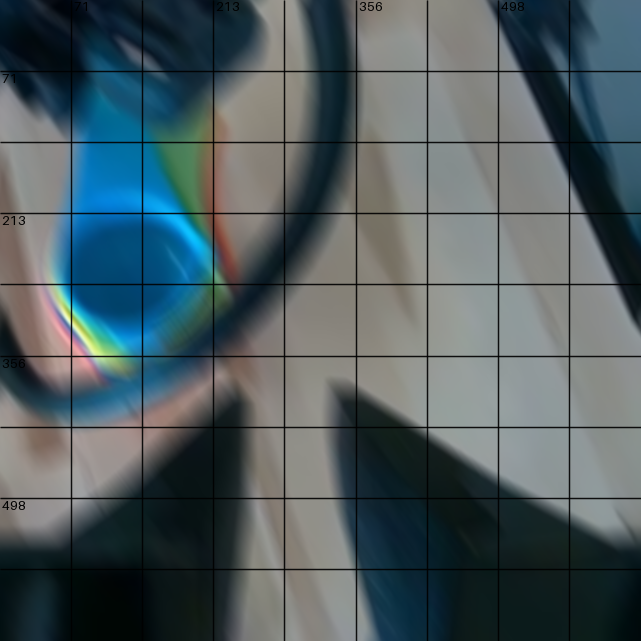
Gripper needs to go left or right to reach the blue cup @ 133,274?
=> Left
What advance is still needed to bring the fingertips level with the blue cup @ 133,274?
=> 0.163 m
